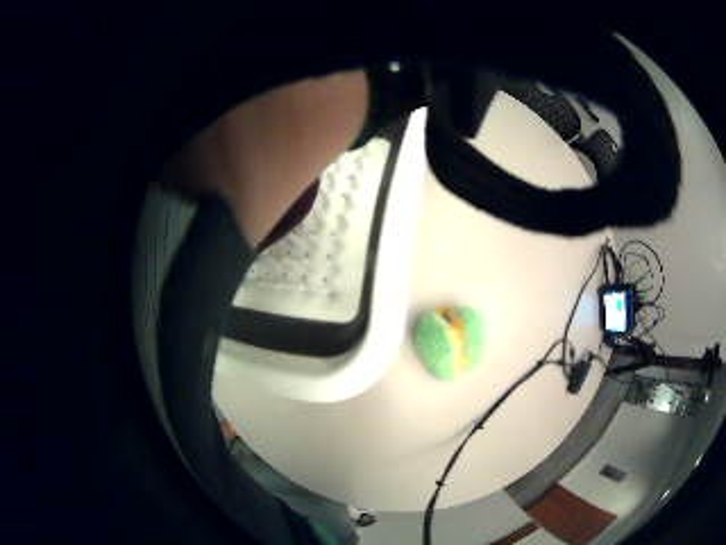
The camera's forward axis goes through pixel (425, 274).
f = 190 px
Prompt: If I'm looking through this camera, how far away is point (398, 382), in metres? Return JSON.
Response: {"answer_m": 0.207}

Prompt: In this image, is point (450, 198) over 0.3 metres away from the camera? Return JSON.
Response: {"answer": false}

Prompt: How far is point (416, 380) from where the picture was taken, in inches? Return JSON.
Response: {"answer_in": 8.4}

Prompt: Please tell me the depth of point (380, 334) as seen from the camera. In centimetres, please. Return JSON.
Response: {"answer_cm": 10.3}

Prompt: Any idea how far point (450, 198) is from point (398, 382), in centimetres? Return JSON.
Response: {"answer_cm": 25.3}

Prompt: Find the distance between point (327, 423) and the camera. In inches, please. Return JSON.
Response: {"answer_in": 6.7}

